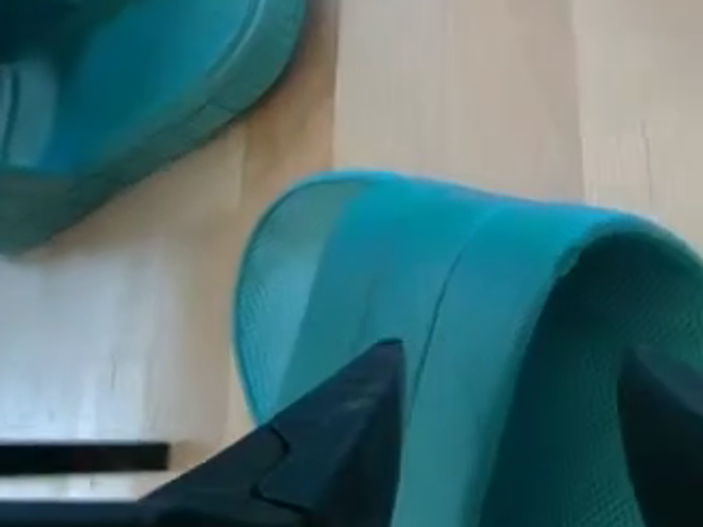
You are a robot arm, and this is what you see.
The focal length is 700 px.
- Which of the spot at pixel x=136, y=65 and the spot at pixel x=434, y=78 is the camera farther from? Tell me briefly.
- It's the spot at pixel x=136, y=65.
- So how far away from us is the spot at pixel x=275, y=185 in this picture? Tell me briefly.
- The camera is 26.4 cm from the spot at pixel x=275, y=185.
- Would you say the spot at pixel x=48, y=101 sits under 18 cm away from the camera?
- no
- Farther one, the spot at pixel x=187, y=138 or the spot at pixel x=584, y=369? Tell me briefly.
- The farther one is the spot at pixel x=187, y=138.
